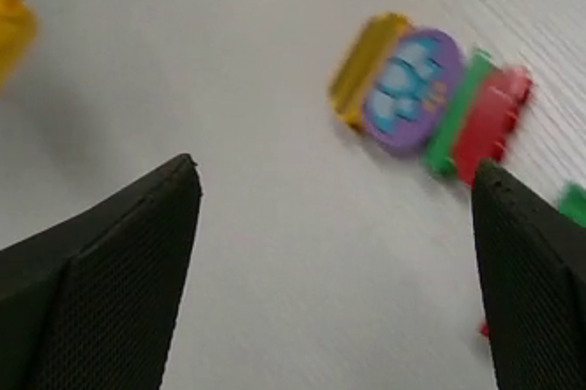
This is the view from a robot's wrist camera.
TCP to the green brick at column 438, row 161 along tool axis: 10.2 centimeters
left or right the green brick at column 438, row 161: right
